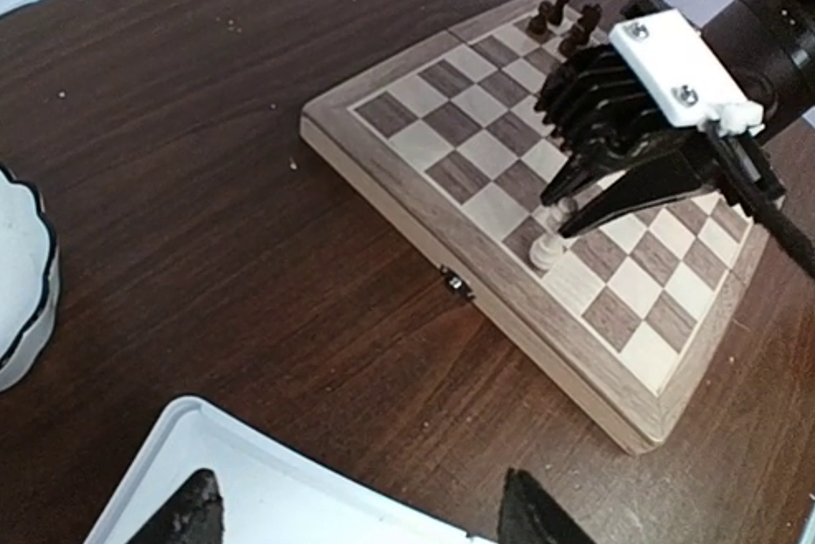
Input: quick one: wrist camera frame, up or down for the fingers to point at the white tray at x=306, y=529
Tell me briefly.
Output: Should be down.
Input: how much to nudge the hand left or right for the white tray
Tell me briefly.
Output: From here, 25 millimetres to the left.
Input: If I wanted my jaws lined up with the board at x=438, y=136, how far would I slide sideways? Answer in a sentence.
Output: That's 47 millimetres to the right.
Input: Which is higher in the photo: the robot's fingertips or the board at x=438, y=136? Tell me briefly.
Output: The board at x=438, y=136 is higher in the photo.
